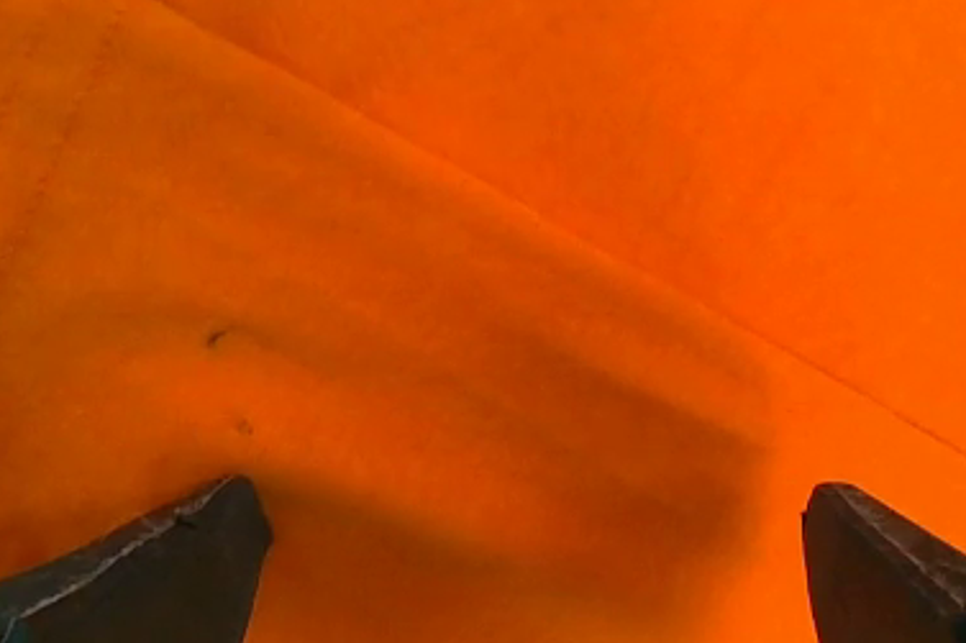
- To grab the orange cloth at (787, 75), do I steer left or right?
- Right.
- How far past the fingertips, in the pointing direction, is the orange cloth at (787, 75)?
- 5.3 centimeters.
